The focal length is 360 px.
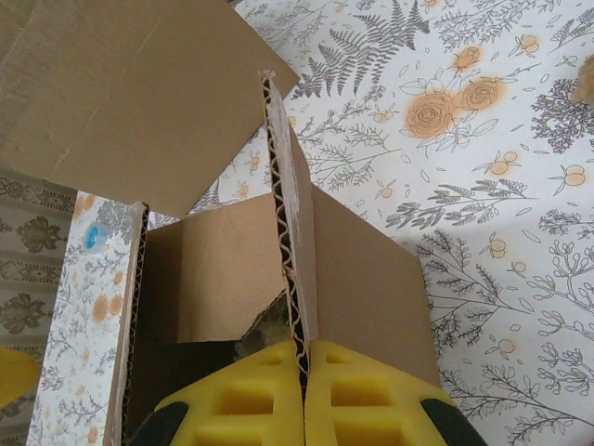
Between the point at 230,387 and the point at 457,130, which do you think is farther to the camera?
the point at 457,130

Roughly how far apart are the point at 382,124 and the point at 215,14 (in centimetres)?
17.9

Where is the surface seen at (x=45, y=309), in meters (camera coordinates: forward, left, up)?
(0.657, 0.467, -0.160)

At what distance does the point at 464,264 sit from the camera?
272 mm

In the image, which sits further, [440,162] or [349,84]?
[349,84]

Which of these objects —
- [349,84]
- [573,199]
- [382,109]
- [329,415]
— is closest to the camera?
[329,415]

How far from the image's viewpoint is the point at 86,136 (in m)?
0.33

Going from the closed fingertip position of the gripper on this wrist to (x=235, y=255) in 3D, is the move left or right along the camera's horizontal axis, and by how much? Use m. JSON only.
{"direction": "left", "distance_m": 0.032}

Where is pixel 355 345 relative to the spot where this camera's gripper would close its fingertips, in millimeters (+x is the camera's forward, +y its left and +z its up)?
(66, -24, -18)

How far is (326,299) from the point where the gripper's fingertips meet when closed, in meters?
0.05

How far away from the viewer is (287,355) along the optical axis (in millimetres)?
82

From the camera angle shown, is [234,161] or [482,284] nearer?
[482,284]

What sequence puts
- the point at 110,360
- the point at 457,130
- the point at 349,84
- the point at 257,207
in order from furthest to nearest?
1. the point at 110,360
2. the point at 349,84
3. the point at 457,130
4. the point at 257,207

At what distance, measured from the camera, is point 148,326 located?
7.55 inches

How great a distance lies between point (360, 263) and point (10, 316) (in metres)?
0.69

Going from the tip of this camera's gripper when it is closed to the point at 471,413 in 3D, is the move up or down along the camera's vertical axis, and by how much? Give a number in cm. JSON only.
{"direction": "down", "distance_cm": 9.5}

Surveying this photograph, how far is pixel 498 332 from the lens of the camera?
249 mm

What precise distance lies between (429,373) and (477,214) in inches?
4.88

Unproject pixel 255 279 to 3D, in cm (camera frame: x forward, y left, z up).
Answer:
(16.1, 1.9, -2.5)

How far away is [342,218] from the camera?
0.18m

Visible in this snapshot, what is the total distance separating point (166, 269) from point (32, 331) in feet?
2.03

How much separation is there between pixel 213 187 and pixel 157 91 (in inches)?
5.69

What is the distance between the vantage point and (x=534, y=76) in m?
0.28

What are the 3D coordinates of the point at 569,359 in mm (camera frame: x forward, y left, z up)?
(225, -169, -85)

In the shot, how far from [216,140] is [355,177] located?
16.9 cm

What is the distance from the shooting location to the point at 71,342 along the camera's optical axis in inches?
21.53

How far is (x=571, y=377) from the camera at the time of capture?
22.2cm
